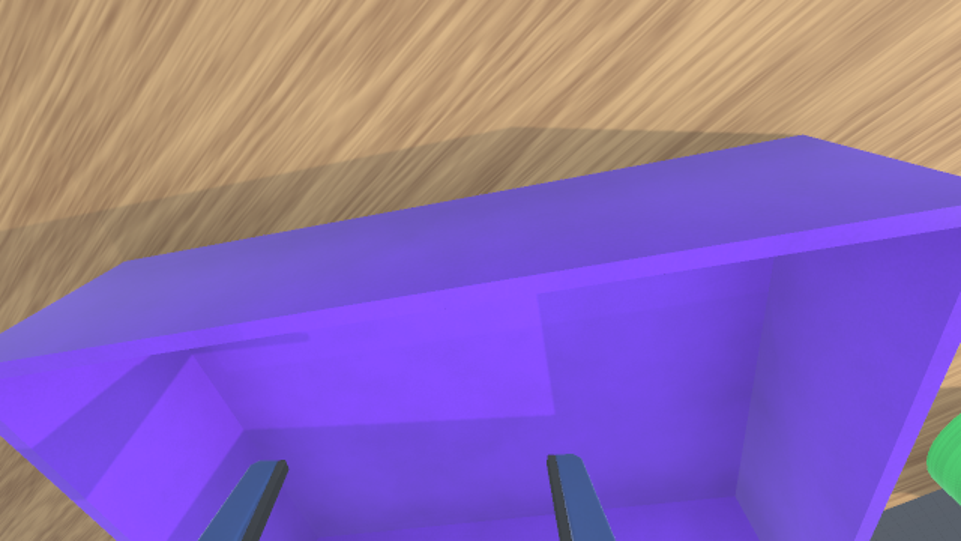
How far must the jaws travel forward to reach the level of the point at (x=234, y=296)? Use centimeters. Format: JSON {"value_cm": 1.9}
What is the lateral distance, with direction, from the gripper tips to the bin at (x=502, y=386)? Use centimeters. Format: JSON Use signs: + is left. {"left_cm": -2.8}
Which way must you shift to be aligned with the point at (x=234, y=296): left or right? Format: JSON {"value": "left"}
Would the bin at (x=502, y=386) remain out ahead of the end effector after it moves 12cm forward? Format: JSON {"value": false}
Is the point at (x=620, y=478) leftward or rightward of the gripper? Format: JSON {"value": "right"}
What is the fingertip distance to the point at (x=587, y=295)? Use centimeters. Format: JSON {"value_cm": 8.6}
